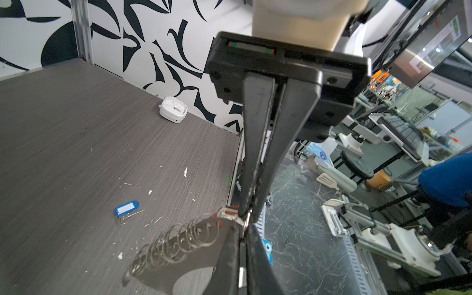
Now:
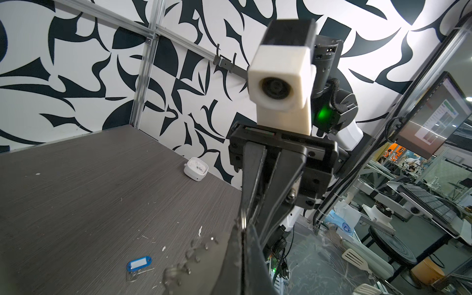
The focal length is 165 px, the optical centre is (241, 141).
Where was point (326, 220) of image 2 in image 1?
[306, 151]
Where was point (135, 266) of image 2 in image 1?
[122, 211]
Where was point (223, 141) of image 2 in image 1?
[200, 76]
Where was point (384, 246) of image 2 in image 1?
[351, 166]
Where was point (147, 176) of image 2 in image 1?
[117, 122]
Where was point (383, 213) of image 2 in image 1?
[356, 139]
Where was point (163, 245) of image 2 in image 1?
[149, 189]
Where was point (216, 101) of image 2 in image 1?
[186, 22]
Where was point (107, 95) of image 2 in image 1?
[28, 14]
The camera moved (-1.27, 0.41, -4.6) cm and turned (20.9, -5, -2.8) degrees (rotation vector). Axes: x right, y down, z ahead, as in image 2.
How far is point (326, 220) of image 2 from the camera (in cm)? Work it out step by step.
In image 1: (306, 151)
Lens distortion: small
Corrected for the turn = (306, 151) rotated by (-20.9, 5, 2.8) degrees = (329, 222)
Shift in x = 329 - 326 = 3 px, too small to triangulate
Estimated depth ~ 80.8 cm
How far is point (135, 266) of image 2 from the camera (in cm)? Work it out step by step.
In image 1: (122, 211)
Lens distortion: small, but non-square pixels can throw off triangulation
Estimated depth ~ 36.8 cm
